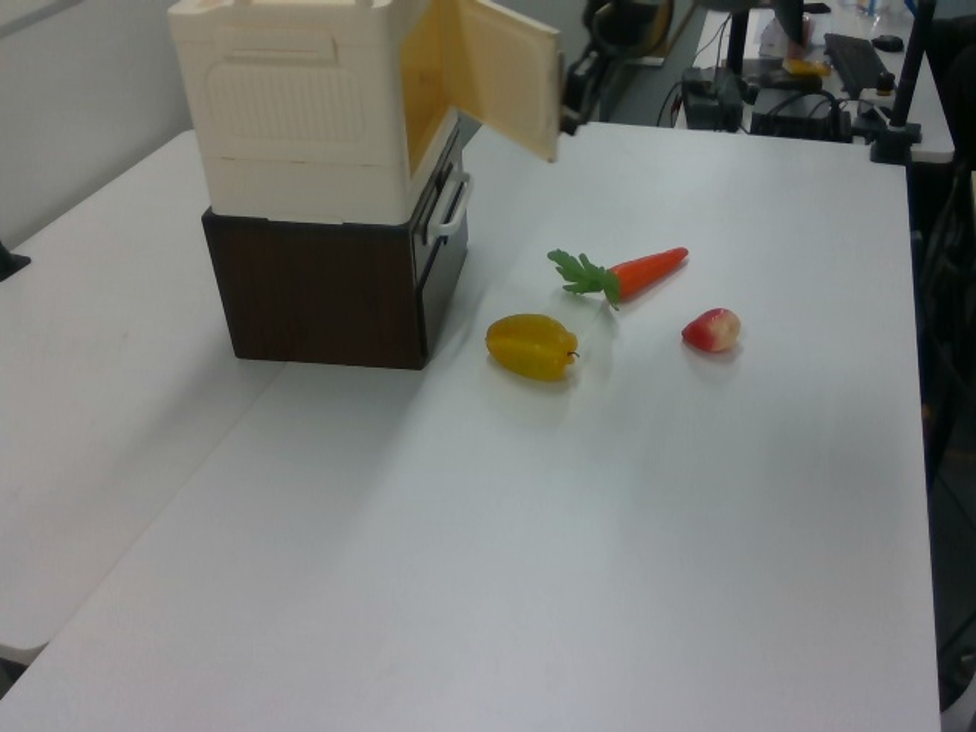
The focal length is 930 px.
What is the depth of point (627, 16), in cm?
99.5
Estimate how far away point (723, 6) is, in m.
0.872
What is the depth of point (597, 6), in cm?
100.5
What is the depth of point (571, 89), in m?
1.048
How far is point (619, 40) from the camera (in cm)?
101.5
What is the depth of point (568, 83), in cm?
104.3
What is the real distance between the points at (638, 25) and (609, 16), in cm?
3.3
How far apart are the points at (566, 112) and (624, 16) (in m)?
0.138
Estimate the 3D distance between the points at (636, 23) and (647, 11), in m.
0.016
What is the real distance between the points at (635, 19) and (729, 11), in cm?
14.3
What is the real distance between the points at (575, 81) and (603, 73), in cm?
4.3
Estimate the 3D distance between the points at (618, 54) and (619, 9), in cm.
7.8
